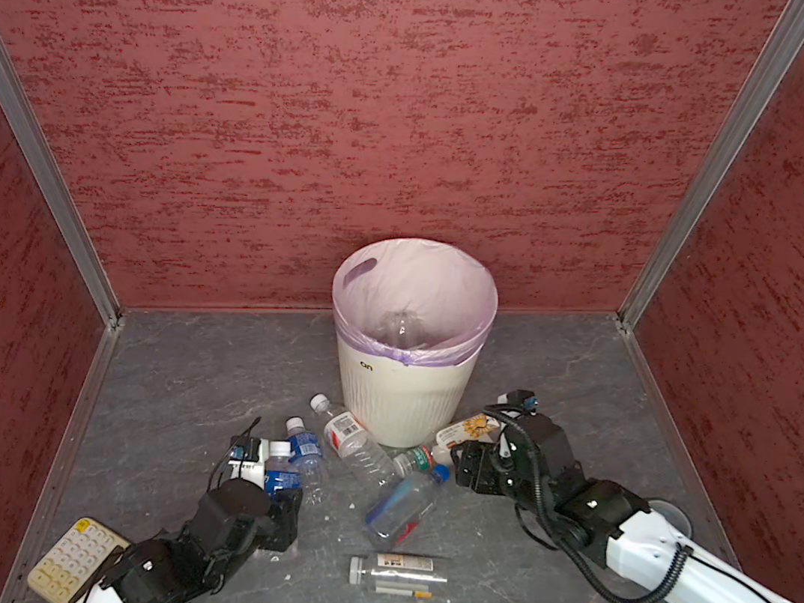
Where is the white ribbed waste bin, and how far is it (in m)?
(394, 404), 0.899 m
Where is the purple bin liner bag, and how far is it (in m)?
(410, 301), 1.039 m
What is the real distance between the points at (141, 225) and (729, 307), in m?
1.11
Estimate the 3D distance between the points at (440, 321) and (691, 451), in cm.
55.9
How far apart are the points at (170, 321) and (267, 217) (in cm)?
34.8
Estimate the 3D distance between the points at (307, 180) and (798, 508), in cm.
95.0
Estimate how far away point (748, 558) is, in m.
0.92
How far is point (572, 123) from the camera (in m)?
0.92
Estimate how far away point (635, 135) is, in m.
0.94
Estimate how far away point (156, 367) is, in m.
1.15
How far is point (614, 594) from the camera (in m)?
0.53
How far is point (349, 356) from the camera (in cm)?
86.2
